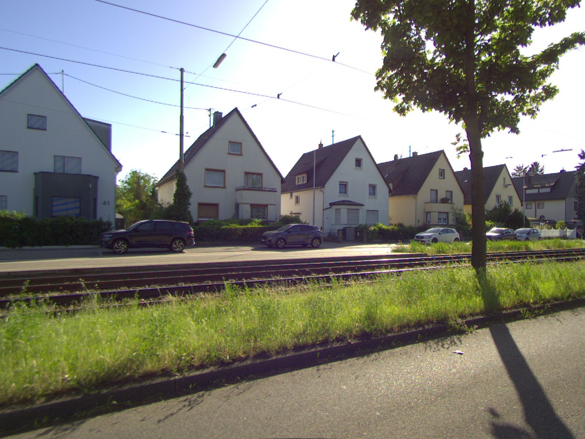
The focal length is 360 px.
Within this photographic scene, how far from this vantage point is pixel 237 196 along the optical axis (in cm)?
3092

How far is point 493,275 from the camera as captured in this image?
279 inches

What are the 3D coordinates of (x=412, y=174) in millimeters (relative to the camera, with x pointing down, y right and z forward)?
(-5494, 15210, 45240)

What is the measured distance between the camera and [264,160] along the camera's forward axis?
33.0 metres

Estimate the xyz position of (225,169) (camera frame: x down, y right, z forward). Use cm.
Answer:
(-411, -578, 3112)

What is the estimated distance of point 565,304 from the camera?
6.66 metres

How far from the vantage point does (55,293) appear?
7.96 meters

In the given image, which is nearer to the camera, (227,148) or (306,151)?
(227,148)

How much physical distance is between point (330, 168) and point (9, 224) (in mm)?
26352

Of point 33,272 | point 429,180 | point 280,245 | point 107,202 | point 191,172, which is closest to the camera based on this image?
point 33,272

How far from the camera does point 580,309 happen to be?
6.25 metres

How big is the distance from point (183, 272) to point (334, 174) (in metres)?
27.4

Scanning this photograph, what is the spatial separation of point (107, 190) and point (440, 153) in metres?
37.6

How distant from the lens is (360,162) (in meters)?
38.6

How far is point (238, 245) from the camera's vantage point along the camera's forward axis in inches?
901

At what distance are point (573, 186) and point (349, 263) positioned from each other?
65.1 m

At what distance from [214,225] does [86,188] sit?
8.99 metres

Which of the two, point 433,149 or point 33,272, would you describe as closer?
point 33,272

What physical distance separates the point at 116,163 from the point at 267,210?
40.0 ft

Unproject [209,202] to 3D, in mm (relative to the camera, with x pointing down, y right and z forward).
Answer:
(-1415, -6968, 30592)

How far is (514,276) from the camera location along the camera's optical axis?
7059 mm

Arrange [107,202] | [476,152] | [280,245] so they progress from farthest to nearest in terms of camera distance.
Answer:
1. [107,202]
2. [280,245]
3. [476,152]

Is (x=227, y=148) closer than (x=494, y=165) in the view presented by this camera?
Yes
